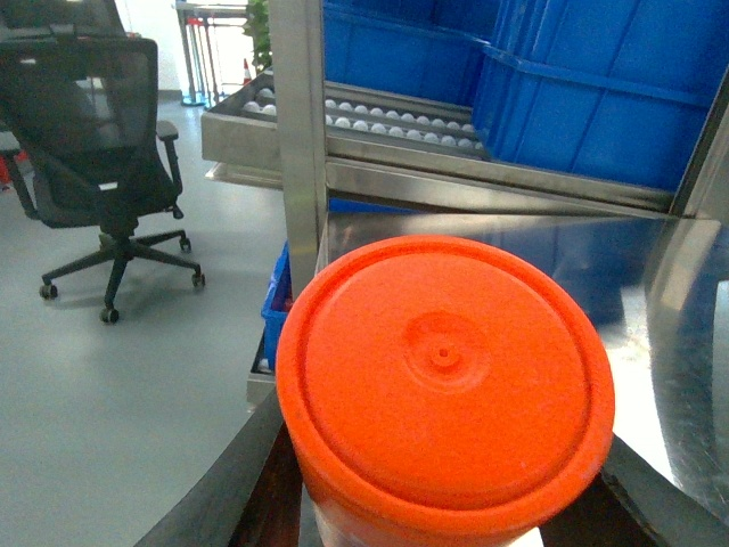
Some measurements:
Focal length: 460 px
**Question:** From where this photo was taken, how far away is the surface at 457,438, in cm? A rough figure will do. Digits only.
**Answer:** 6

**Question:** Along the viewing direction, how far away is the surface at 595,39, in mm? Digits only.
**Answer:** 679

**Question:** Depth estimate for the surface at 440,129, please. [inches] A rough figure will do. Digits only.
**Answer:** 41

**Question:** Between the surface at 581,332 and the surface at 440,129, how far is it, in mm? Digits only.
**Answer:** 1049

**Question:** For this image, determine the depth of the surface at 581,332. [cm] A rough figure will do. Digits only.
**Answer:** 7

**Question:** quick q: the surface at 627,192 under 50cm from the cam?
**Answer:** No

